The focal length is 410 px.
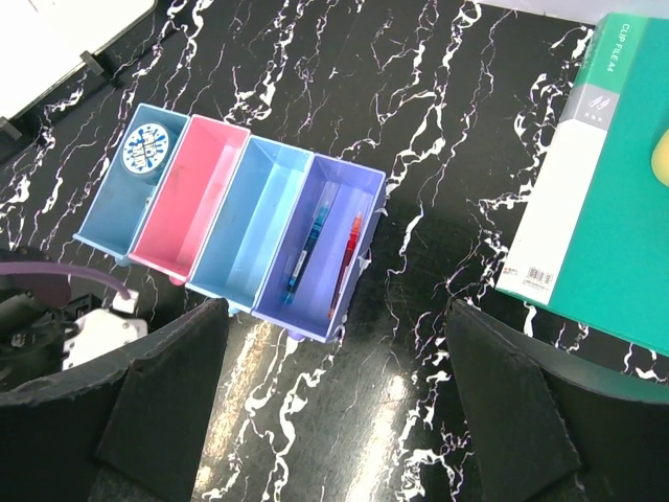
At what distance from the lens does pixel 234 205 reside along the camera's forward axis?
1.418 ft

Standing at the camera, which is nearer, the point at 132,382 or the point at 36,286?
the point at 132,382

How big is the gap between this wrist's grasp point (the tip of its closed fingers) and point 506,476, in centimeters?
7.5

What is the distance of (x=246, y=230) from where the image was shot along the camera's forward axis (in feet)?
1.556

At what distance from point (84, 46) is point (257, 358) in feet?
1.560

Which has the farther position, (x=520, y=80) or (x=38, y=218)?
(x=38, y=218)

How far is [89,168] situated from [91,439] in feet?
1.892

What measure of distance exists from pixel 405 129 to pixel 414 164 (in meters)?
0.045

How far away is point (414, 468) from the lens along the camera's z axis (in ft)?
1.307

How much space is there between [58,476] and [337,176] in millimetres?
396

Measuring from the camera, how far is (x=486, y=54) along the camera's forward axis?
0.464 m

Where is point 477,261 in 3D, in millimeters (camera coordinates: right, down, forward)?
(143, 7, 423)

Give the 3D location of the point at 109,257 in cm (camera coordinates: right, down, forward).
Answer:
(-28.9, 0.3, 51.2)

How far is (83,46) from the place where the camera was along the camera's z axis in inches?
21.32

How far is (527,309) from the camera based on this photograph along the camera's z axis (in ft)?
1.329

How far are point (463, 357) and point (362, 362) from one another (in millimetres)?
310

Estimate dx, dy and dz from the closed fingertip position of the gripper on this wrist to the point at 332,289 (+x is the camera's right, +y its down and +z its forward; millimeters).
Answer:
(-4, 17, 293)

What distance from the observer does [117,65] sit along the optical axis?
567 mm

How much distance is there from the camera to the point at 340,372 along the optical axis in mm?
430

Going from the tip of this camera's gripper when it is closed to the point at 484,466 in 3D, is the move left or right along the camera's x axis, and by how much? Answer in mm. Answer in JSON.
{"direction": "right", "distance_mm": 41}

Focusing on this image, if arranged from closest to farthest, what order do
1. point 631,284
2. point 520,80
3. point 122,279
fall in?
point 631,284 < point 520,80 < point 122,279

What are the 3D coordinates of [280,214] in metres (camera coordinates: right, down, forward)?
(-0.067, -0.047, 0.472)

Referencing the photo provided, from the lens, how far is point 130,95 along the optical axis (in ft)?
1.814

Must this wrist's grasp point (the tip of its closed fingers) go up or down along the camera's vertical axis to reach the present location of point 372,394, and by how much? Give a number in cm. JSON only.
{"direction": "down", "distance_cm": 12.3}

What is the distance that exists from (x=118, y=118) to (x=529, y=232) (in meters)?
0.535

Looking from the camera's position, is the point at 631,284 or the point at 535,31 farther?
the point at 535,31

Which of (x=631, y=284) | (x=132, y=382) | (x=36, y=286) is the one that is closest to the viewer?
(x=132, y=382)
